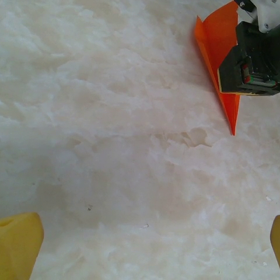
Query: For a straight-on approach to the plane at (220,53), what lateral and vertical repositioning does the gripper need first?
A: right by 4 in and up by 2 in
B: right by 4 in and down by 2 in
C: left by 4 in and up by 2 in
D: left by 4 in and down by 2 in
Result: A
Query: Give the depth of the plane at (220,53) relative to the camera.
A: 20 in
B: 13 in
Result: B
